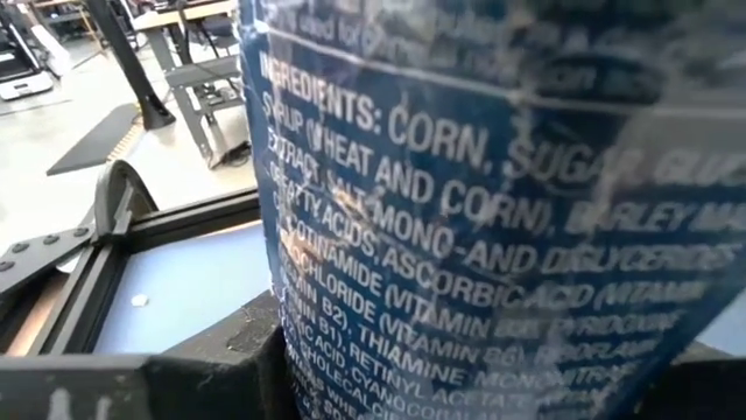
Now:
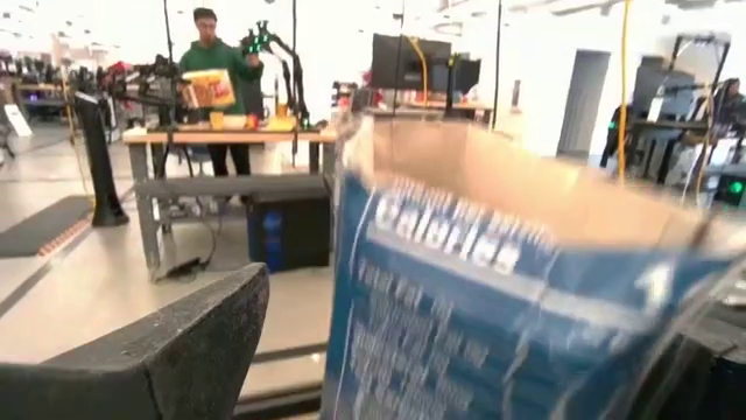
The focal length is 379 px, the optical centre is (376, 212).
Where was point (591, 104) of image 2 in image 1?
out of view
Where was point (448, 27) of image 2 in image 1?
out of view
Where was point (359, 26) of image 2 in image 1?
out of view
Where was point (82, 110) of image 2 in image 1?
[92, 7]
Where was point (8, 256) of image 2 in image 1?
[85, 166]
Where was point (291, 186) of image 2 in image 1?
hidden
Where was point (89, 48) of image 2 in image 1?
out of view
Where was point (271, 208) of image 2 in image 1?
hidden
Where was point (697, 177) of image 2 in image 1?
out of view
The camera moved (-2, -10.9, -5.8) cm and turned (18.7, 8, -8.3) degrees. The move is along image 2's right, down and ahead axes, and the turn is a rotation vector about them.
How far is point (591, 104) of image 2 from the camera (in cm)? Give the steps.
In image 1: out of view, so can't triangulate
Depth ~ 420.2 cm
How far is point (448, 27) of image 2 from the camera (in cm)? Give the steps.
In image 1: out of view, so can't triangulate
Depth ~ 422.1 cm
